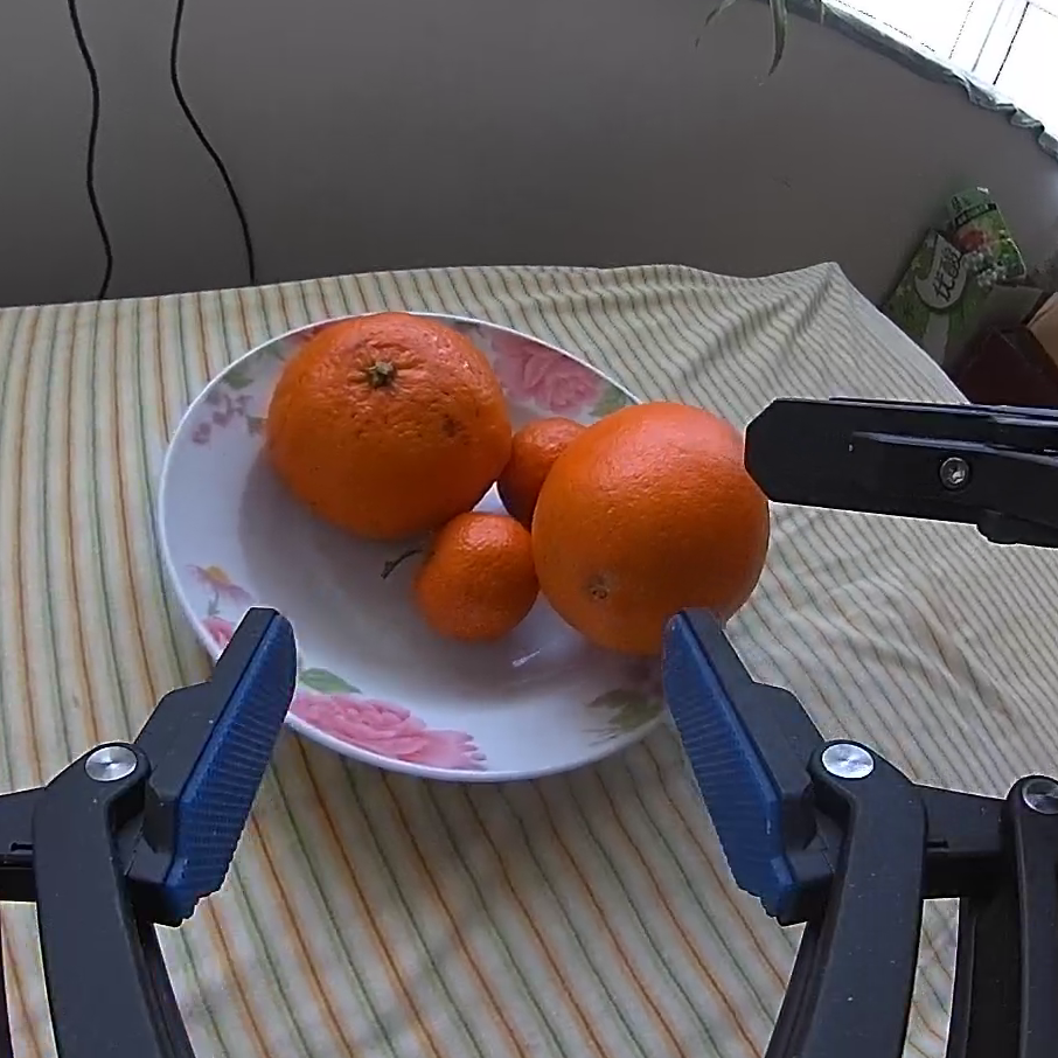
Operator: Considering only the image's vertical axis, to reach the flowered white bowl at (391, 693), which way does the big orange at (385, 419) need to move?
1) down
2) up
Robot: 1)
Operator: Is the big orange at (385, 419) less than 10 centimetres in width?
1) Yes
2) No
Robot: 1)
